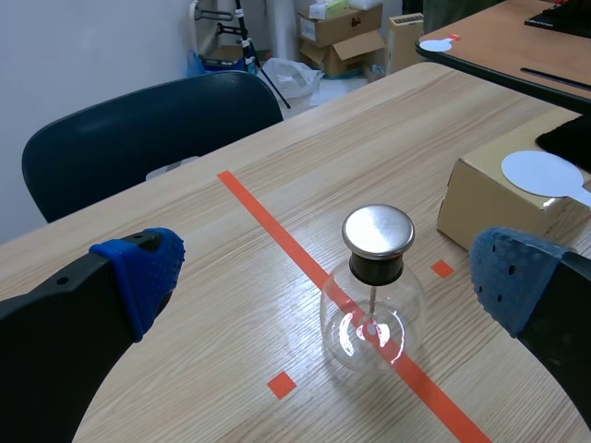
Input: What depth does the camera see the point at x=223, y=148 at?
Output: 0.604 m
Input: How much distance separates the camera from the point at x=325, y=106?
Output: 0.670 m
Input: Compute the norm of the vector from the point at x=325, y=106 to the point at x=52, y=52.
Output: 1.232 m
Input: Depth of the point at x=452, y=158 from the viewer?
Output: 0.539 m
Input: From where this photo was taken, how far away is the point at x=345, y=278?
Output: 0.293 m
